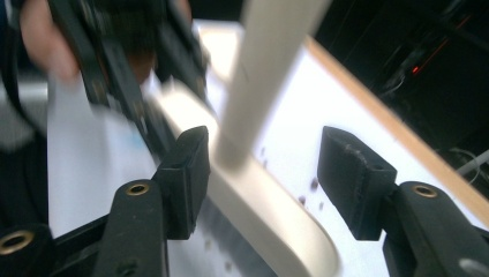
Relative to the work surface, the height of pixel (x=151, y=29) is 152 mm.
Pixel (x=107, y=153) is 0 mm above the work surface.
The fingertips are 157 mm off the work surface.
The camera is 238 mm above the work surface.
